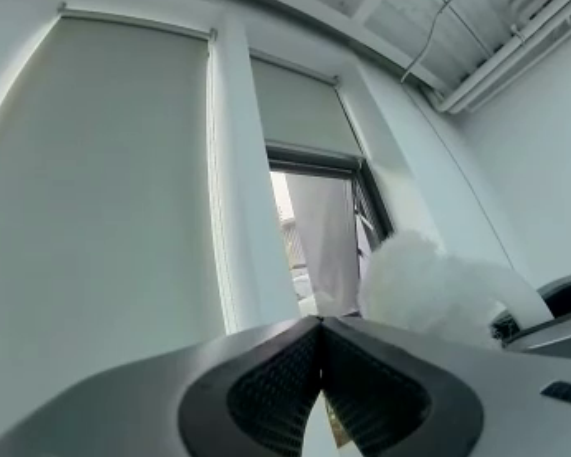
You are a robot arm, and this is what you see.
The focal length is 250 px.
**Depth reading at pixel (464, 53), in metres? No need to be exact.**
Roughly 1.53 meters.

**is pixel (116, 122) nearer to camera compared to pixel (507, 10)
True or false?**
True.

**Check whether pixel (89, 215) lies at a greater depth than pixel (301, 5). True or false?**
False.

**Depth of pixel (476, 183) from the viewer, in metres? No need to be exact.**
Roughly 1.45 meters.

